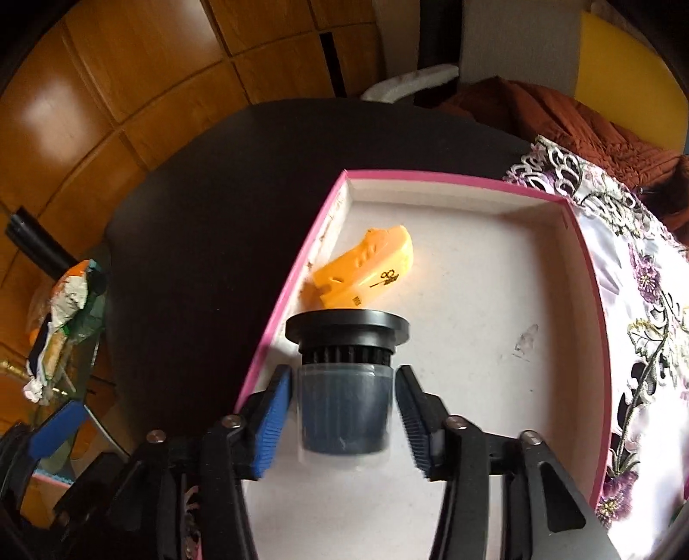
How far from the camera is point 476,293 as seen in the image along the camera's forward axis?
15.4 centimetres

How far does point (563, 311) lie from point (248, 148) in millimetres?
455

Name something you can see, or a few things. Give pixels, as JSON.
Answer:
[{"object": "floral cloth", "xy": [641, 275]}]

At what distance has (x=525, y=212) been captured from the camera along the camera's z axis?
0.162 meters

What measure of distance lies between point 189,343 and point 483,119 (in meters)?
0.688

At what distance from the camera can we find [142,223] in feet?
1.109

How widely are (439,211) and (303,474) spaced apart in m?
0.204

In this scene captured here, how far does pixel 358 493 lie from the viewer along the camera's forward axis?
112mm

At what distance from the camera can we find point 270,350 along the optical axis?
0.455 feet

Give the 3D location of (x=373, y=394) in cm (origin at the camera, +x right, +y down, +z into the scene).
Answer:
(1.2, 3.7, 10.0)

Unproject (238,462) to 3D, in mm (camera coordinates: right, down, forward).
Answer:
(-30, 47, 63)

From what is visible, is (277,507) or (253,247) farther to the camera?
(253,247)

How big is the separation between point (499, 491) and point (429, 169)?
272 millimetres

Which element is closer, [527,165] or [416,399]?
[416,399]

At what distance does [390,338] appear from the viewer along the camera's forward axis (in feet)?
0.353

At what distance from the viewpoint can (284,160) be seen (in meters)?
0.301

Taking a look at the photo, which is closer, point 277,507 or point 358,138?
point 277,507

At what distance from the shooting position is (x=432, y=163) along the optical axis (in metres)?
0.239
